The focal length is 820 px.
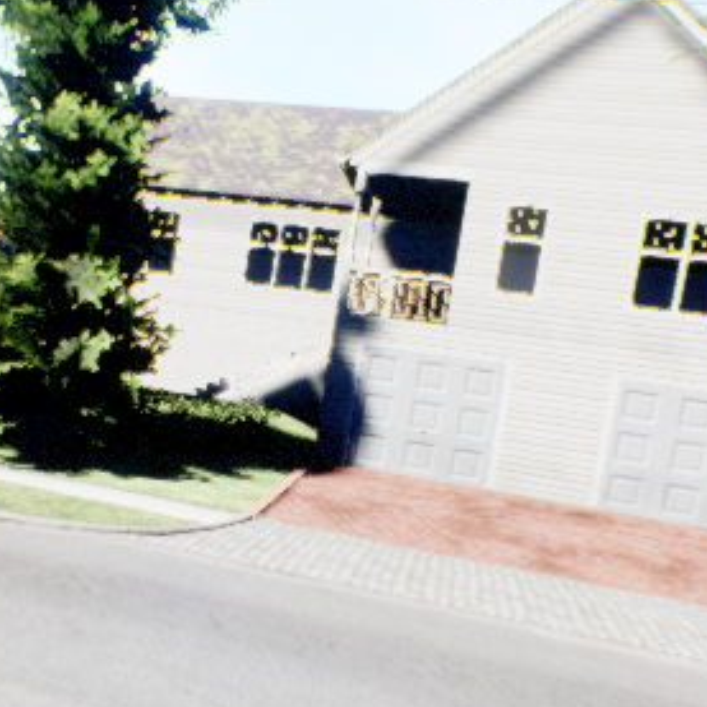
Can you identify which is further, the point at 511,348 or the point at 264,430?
the point at 264,430

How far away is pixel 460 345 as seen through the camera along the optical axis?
18.8m

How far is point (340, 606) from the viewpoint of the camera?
8.78 metres

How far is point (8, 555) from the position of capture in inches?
332

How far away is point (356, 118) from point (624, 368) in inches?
584

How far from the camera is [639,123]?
18.7m

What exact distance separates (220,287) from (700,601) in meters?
16.3

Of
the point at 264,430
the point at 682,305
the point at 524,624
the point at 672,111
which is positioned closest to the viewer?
the point at 524,624

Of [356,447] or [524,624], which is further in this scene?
[356,447]

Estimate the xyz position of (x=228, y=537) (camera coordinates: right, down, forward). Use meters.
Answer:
(-1.79, 2.62, 11.18)

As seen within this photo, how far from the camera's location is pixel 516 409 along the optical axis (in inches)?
732

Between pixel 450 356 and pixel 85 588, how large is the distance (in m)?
12.3

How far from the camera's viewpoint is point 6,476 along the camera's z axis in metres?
12.7

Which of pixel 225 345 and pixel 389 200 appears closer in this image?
pixel 389 200

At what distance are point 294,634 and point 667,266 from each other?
70.9 feet

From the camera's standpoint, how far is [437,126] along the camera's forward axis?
19.2 meters

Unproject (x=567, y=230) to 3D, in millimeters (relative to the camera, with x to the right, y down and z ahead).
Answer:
(4474, -2524, 18703)

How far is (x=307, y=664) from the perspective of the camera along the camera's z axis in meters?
6.77

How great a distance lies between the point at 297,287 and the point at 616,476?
19096mm

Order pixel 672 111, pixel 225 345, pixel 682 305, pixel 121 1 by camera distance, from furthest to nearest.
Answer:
pixel 682 305
pixel 225 345
pixel 672 111
pixel 121 1

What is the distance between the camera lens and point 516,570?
12601mm

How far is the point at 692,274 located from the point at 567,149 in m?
9.78

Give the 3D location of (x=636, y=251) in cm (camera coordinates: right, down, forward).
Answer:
(584, -204, 1850)
